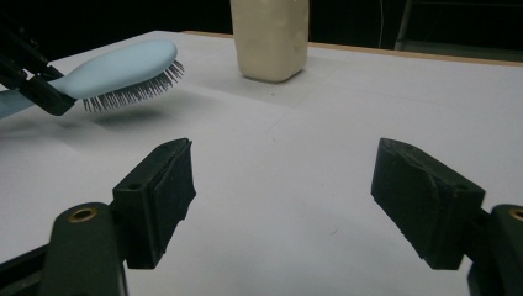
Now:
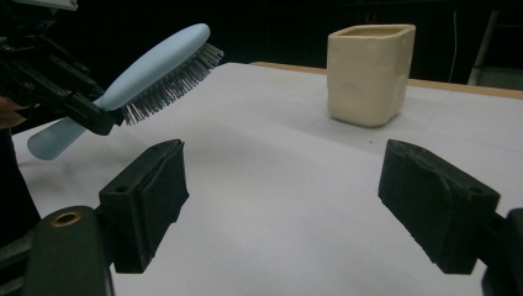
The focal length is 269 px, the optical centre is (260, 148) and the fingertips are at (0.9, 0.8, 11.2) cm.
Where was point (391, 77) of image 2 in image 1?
[287, 32]
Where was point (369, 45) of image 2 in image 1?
[263, 0]
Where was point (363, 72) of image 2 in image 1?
[261, 28]
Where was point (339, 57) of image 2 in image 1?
[241, 13]
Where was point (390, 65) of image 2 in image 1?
[284, 21]
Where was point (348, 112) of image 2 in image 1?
[256, 70]
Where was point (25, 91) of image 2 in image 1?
out of view
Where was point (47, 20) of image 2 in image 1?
out of view
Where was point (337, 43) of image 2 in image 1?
[237, 0]
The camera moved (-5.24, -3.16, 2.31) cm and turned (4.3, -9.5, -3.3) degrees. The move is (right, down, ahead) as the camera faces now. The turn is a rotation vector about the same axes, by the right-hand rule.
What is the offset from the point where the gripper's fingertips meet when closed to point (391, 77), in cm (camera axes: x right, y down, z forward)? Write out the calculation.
Same point in image 1: (287, 32)
Lens distortion: small
With the camera's turn undone = (287, 32) rotated by (-4.3, 9.5, 3.3) degrees = (338, 55)
Parallax in x = 338 - 391 = -53 px
Pixels from centre = 338 - 260 = 78 px
Depth = (focal length · move right - pixels from centre · move ahead) / parallax = (269 · (-5.24) - 78 · 2.31) / (-53) = (-1409.56 - 180.18) / (-53) = -1589.74 / (-53) = 30.0 cm
Right of the camera ≈ 14.8 cm
Down from the camera ≈ -8.1 cm
Offset = (right, down, depth) - fingertips = (14.8, -8.1, 30.0) - (0.9, 0.8, 11.2) = (13.9, -8.9, 18.8) cm
Between the fingers? no
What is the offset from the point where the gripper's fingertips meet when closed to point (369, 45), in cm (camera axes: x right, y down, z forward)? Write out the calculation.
Same point in image 1: (263, 0)
Lens distortion: small
With the camera's turn undone = (263, 0) rotated by (-4.3, 9.5, 3.3) degrees = (315, 25)
Parallax in x = 315 - 369 = -54 px
Pixels from centre = 315 - 260 = 55 px
Depth = (focal length · move right - pixels from centre · move ahead) / parallax = (269 · (-5.24) - 55 · 2.31) / (-54) = (-1409.56 - 127.05) / (-54) = -1536.61 / (-54) = 28.5 cm
Right of the camera ≈ 11.7 cm
Down from the camera ≈ -11.1 cm
Offset = (right, down, depth) - fingertips = (11.7, -11.1, 28.5) - (0.9, 0.8, 11.2) = (10.8, -11.9, 17.3) cm
Between the fingers? no
